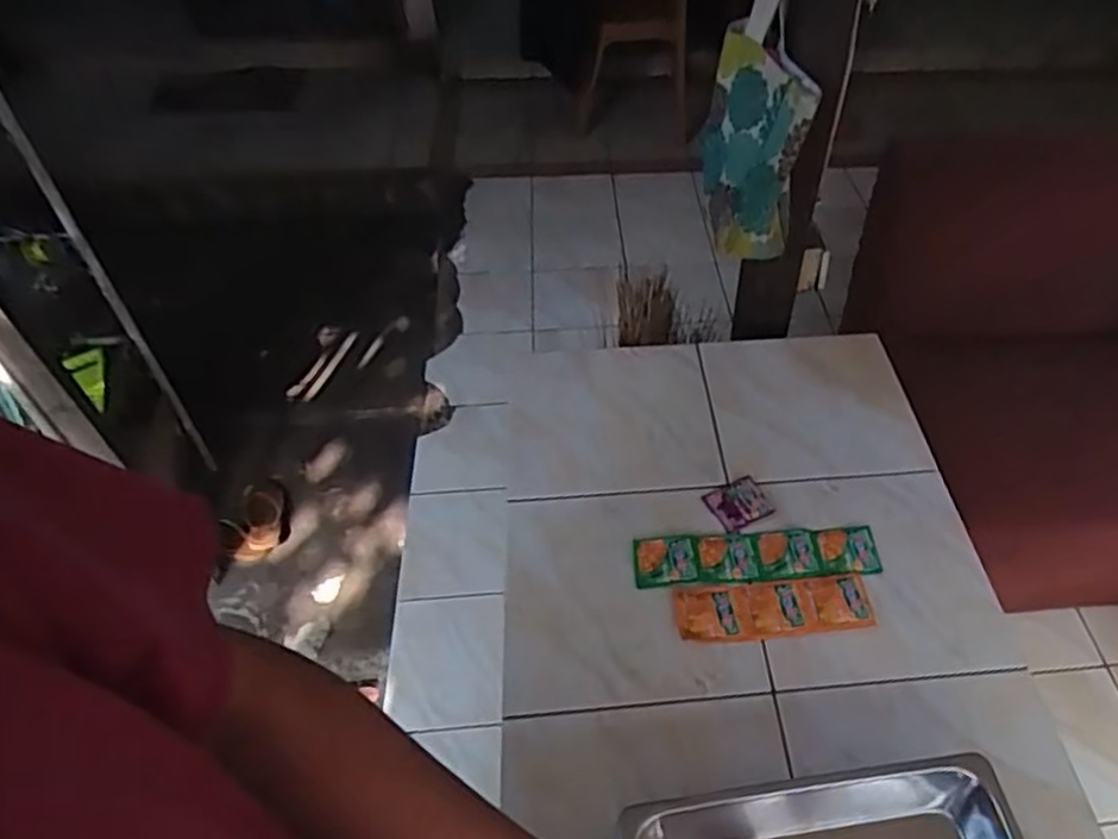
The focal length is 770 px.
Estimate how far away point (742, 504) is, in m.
1.000
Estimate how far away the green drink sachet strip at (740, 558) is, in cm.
95.4
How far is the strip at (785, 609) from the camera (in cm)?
90.8
